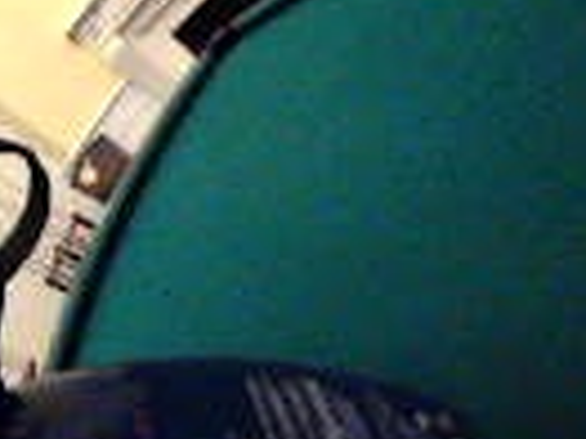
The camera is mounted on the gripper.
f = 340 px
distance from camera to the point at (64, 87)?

213 centimetres

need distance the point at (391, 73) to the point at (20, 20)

282 centimetres

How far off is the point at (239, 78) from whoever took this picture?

71 centimetres

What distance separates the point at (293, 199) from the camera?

34 centimetres

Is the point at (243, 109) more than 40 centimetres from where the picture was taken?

Yes

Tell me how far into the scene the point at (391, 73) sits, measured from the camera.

34 centimetres

